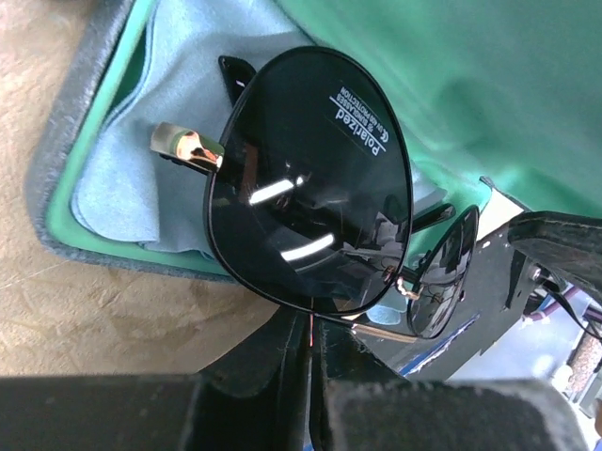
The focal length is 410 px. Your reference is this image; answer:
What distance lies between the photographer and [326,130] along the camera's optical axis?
0.099 metres

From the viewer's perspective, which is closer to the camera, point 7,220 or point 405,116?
point 7,220

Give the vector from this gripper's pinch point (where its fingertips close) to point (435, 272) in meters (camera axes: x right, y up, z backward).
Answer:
(0.049, 0.007, -0.006)

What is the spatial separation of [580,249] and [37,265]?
11.4cm

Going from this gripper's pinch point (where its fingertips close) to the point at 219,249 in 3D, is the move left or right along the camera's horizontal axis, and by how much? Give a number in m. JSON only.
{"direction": "left", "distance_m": 0.023}

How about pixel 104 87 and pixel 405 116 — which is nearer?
pixel 104 87

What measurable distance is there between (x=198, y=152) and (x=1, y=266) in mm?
46

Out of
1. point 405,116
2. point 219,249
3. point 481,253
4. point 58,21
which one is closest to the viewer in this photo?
point 58,21

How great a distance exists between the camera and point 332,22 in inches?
3.78

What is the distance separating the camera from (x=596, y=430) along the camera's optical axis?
1123mm

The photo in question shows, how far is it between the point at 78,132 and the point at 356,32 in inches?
2.57

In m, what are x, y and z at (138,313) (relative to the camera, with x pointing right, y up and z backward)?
(-0.043, -0.024, -0.111)

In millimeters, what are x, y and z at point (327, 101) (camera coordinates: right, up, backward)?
(7, 30, -97)

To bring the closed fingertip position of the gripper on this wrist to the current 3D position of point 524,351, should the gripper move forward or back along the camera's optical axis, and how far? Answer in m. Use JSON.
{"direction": "forward", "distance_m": 0.270}

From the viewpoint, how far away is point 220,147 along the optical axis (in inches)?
3.47

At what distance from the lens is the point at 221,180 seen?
9.0 centimetres

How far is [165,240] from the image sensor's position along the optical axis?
102 millimetres

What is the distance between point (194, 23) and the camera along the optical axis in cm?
8.4

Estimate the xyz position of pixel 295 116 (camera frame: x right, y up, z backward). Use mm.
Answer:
(-1, 25, -94)

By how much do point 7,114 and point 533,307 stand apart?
15.59 inches

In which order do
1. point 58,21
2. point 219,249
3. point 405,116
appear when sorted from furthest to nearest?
point 405,116 > point 219,249 > point 58,21

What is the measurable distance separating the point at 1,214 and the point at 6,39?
0.032 meters

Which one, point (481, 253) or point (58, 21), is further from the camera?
point (481, 253)

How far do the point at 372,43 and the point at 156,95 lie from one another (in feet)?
0.174

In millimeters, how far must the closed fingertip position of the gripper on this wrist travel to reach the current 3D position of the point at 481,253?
138

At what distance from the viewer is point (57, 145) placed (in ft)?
0.263

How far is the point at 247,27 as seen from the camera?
9.1 cm
